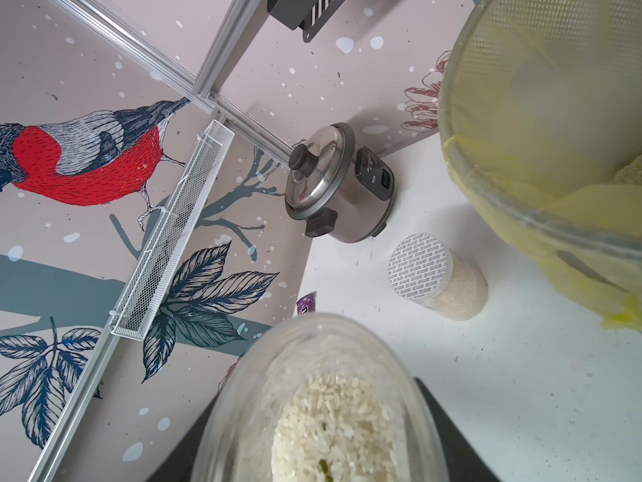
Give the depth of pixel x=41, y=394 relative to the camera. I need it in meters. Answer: 0.480 m
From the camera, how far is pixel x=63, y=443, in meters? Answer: 0.466 m
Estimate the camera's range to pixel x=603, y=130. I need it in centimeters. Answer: 26.6 cm
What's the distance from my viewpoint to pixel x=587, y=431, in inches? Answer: 10.5 in
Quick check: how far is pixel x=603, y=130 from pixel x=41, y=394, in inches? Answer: 34.5 in
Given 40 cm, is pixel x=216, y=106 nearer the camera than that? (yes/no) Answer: No
